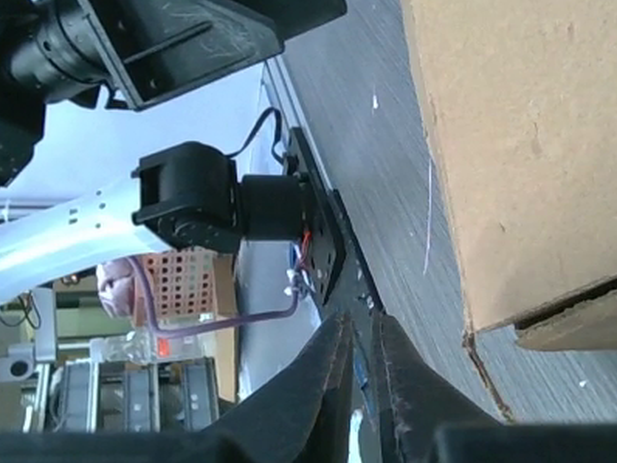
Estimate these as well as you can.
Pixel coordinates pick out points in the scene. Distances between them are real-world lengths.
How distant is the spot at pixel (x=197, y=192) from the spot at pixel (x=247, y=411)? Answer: A string stretched from the spot at pixel (x=247, y=411) to the spot at pixel (x=197, y=192) would measure 43.8 centimetres.
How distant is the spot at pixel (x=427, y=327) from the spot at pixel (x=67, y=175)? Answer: A string stretched from the spot at pixel (x=67, y=175) to the spot at pixel (x=427, y=327) would measure 63.9 centimetres.
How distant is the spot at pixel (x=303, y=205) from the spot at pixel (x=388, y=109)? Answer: A string stretched from the spot at pixel (x=388, y=109) to the spot at pixel (x=303, y=205) would measure 16.9 centimetres.
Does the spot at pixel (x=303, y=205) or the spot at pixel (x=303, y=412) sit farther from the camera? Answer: Of the pair the spot at pixel (x=303, y=205) and the spot at pixel (x=303, y=412), the one farther out is the spot at pixel (x=303, y=205).
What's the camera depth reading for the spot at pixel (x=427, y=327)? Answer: Seen from the camera, the spot at pixel (x=427, y=327) lies at a depth of 35.6 centimetres.
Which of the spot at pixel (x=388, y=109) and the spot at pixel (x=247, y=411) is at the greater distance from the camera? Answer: Looking at the spot at pixel (x=388, y=109) and the spot at pixel (x=247, y=411), the one further back is the spot at pixel (x=388, y=109).
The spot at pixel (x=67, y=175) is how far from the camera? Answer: The camera's distance to the spot at pixel (x=67, y=175) comes out to 84.5 centimetres.
